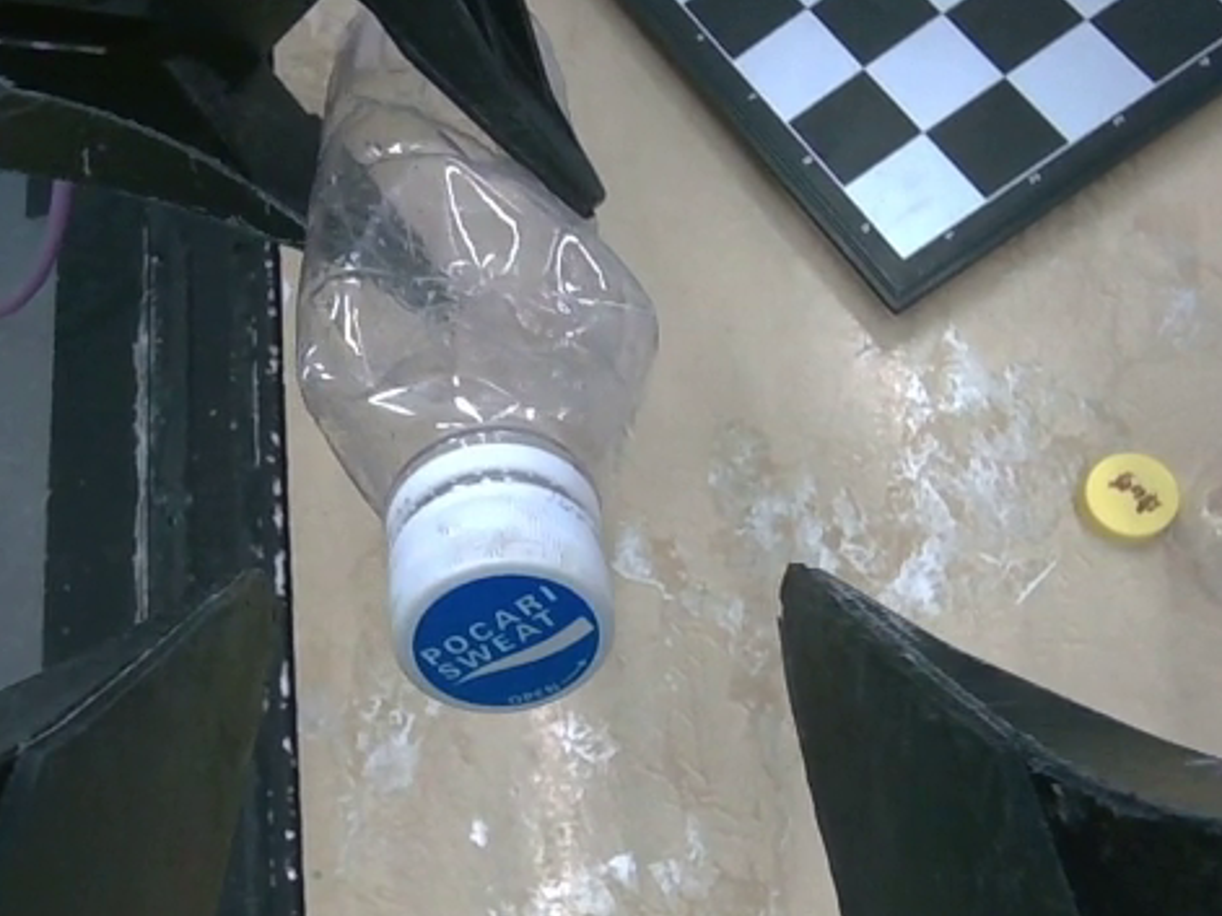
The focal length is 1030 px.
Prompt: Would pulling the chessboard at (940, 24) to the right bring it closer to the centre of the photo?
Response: no

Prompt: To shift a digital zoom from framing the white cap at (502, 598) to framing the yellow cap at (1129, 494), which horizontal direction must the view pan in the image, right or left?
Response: right

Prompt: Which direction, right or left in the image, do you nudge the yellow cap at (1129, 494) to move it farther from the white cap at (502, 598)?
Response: right

